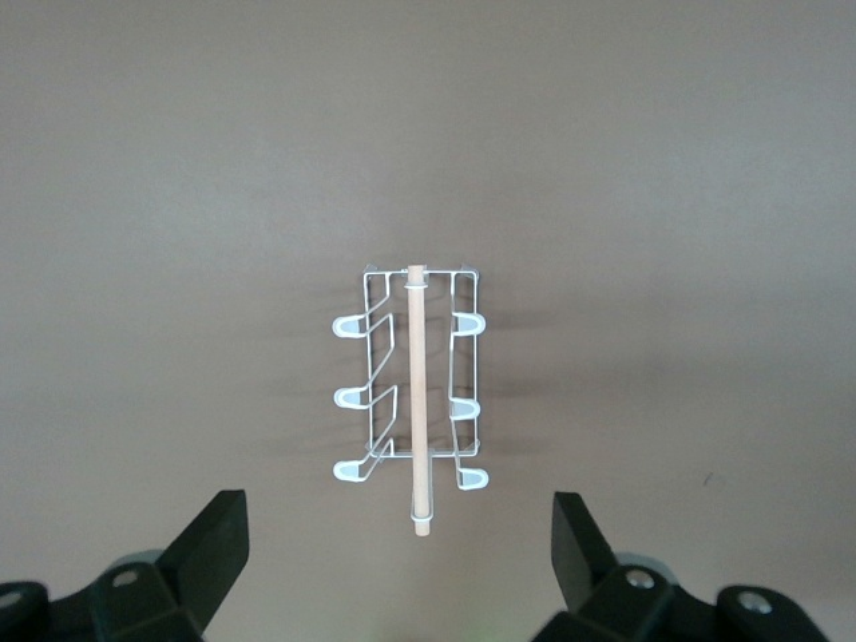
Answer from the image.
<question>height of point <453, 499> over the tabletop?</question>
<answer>0.0 cm.</answer>
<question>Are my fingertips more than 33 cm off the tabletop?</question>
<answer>Yes.</answer>
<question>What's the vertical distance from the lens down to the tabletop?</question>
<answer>61.8 cm.</answer>
